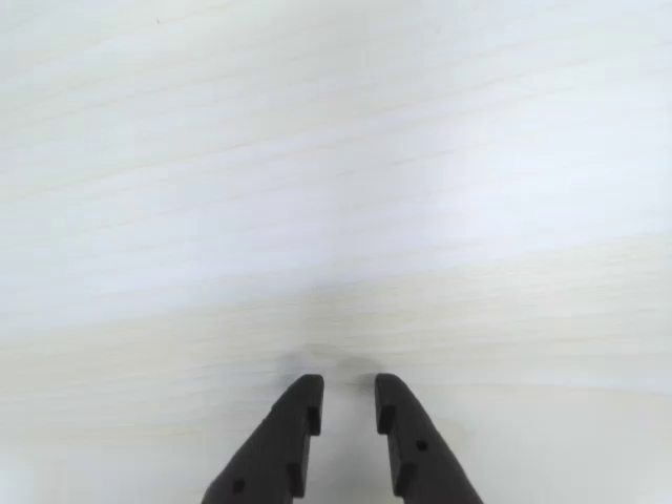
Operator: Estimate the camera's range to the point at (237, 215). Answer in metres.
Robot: Roughly 0.130 meters from the viewpoint.
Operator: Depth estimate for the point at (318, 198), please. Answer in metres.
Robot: Maybe 0.125 meters.
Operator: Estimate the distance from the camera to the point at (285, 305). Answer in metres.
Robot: It's 0.128 meters away.
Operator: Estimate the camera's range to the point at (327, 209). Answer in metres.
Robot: About 0.125 meters from the camera.
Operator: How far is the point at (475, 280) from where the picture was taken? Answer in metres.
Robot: It's about 0.117 meters away.
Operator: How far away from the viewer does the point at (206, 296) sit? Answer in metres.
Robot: Roughly 0.133 meters from the viewpoint.
